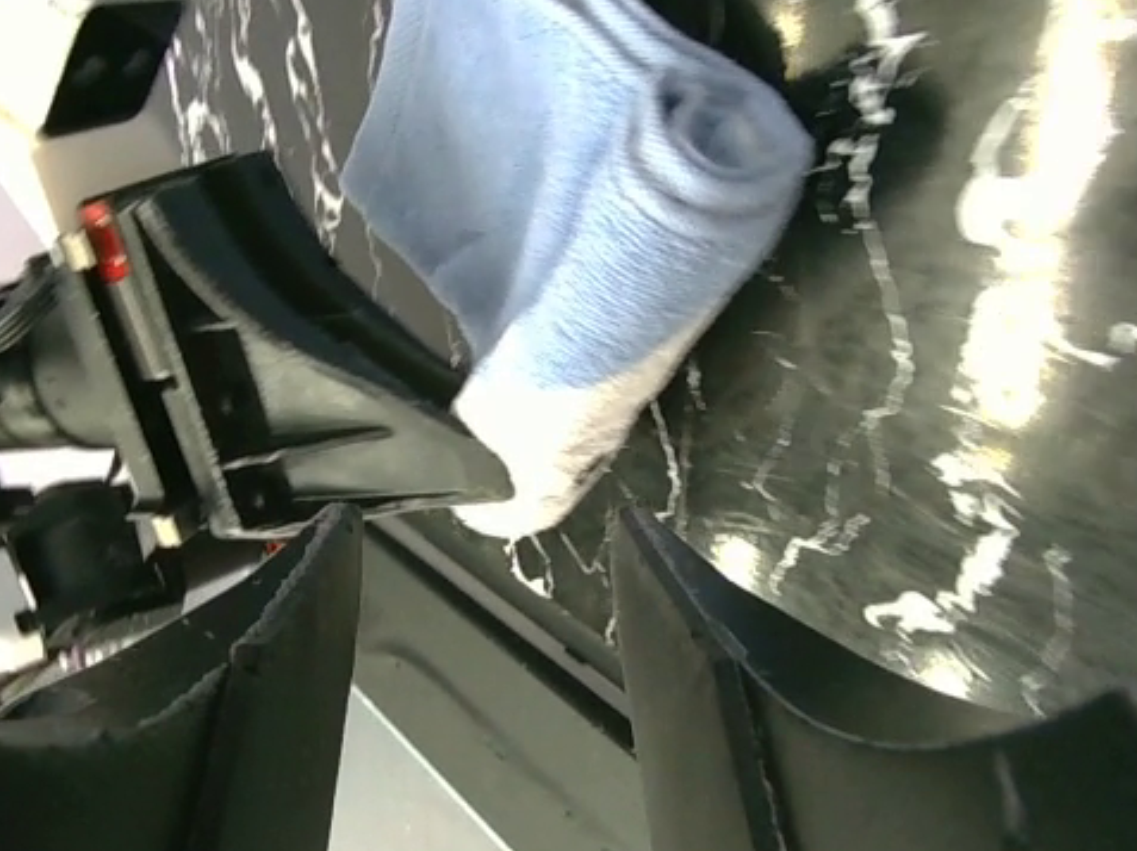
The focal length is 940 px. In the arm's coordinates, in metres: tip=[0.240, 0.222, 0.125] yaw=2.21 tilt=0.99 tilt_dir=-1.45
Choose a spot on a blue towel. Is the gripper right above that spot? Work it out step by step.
Blue towel: pixel (620, 139)
Spot straight below the gripper: (891, 354)
Gap right in the picture ≈ -0.043 m
Gap up in the picture ≈ 0.046 m
Picture right, in the arm's axes = (cos(yaw), sin(yaw)) = (cos(2.21), sin(2.21)) = (-0.597, 0.803)
Picture up, in the arm's axes = (-sin(yaw), cos(yaw)) = (-0.803, -0.597)
Move = gap right × picture right + gap up × picture up = -0.043 × (-0.597, 0.803) + 0.046 × (-0.803, -0.597) = (-0.011, -0.062) m
Target = tip + move = (0.240, 0.222) + (-0.011, -0.062) = (0.229, 0.160) m
Length of the move = √((-0.011)² + (-0.062)²) = 0.063 m
Lined up (within 0.02 m)? 0.063 ≥ 0.02, so no
